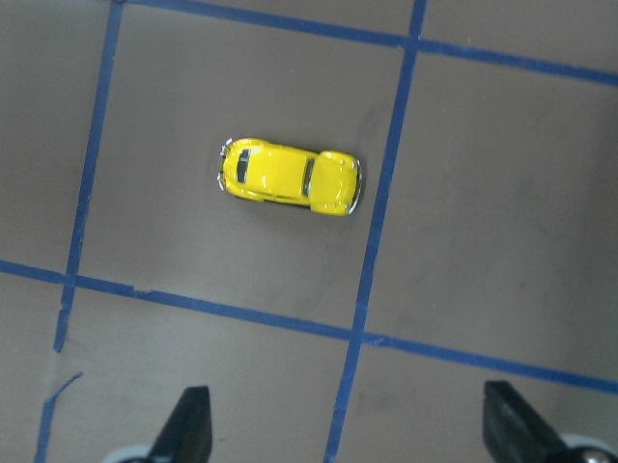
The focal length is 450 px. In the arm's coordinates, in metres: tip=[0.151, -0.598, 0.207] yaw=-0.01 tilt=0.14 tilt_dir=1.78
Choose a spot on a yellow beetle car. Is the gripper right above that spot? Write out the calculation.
Yellow beetle car: pixel (258, 169)
Going straight down, the gripper lands at: (335, 307)
Offset right in the picture ≈ -0.055 m
Offset up in the picture ≈ 0.110 m
Picture right, in the arm's axes = (cos(yaw), sin(yaw)) = (cos(-0.01), sin(-0.01)) = (1.000, -0.010)
Picture up, in the arm's axes = (-sin(yaw), cos(yaw)) = (0.010, 1.000)
Move = offset right · picture right + offset up · picture up = -0.055 · (1.000, -0.010) + 0.110 · (0.010, 1.000) = (-0.054, 0.111) m
Target = tip + move = (0.151, -0.598) + (-0.054, 0.111) = (0.097, -0.487) m
Length of the move = √((-0.054)² + 0.111²) = 0.123 m
Lined up (within 0.02 m)? 0.123 ≥ 0.02, so no
